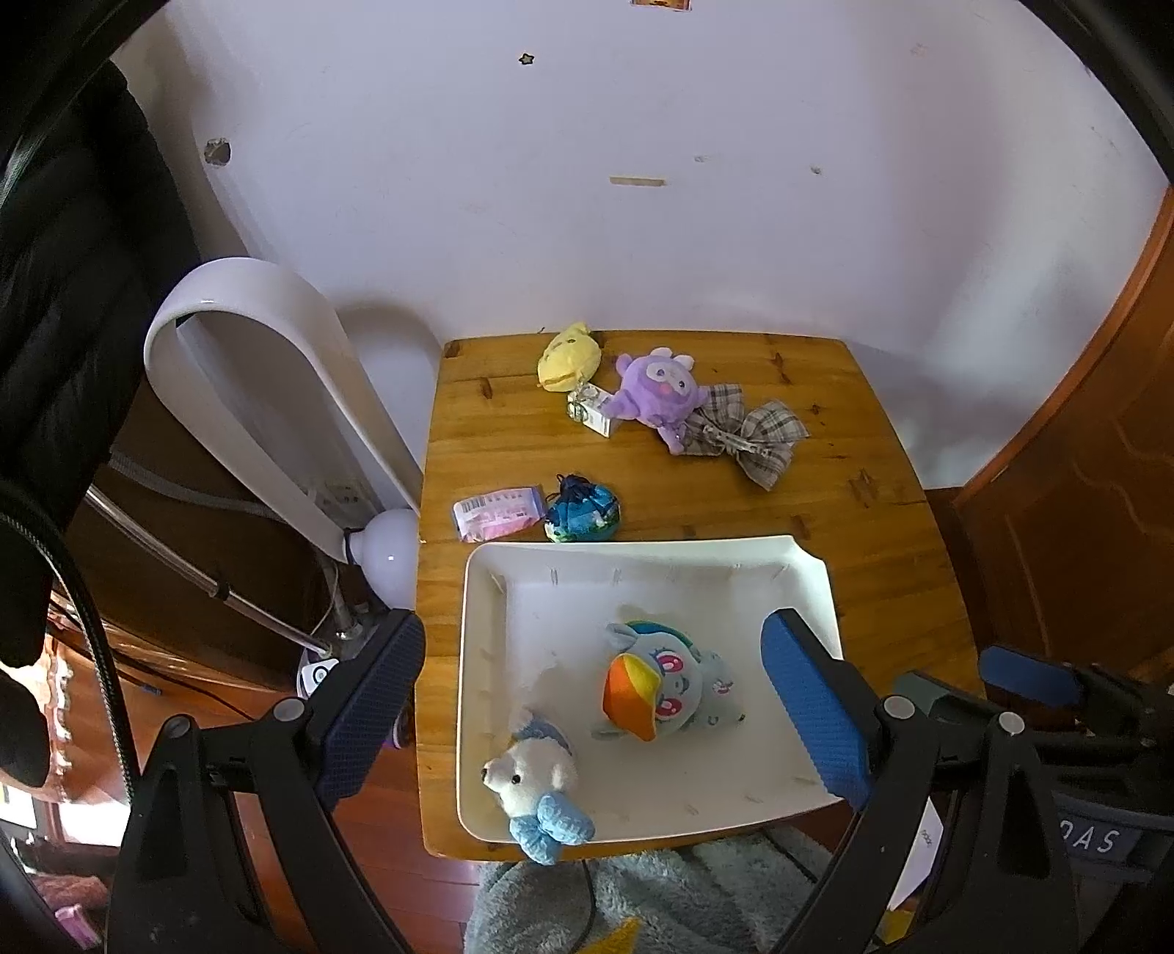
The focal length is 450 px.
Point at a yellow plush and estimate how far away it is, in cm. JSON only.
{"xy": [567, 357], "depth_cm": 47.1}
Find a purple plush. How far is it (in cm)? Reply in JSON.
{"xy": [657, 386], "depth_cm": 46.2}
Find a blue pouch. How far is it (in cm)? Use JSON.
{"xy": [584, 511], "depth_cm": 41.5}
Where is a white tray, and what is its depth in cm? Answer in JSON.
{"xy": [514, 610], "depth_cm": 38.7}
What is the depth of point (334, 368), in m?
0.35
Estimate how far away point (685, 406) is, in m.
0.47
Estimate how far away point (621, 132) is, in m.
0.35
